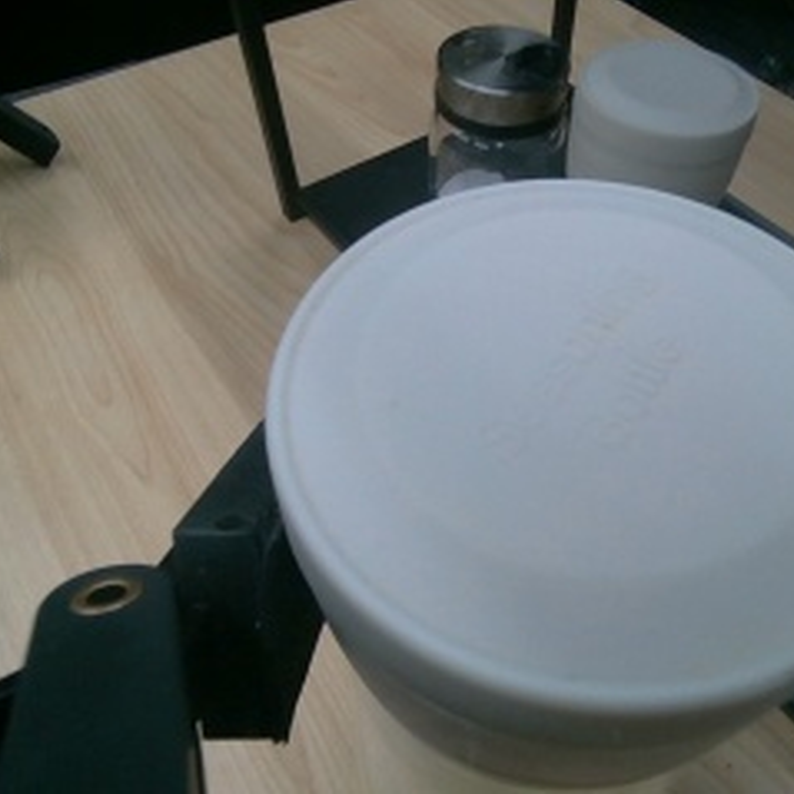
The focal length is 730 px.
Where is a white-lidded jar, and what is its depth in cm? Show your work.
Location: (666, 98)
Opposite edges: (574, 99), (747, 132)
Apparent span = sqrt((747 - 574)**2 + (132 - 99)**2) = 176 px
Actual span ~ 5.0 cm
Depth = focal length * actual span / apparent span = 730 * 5.0 / 176 = 20.7 cm
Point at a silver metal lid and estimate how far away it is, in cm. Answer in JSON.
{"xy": [499, 84], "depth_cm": 26.4}
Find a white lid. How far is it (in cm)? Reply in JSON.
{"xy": [599, 460], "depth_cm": 6.9}
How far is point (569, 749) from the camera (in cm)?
6.2
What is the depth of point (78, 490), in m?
0.283
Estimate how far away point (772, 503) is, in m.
0.067
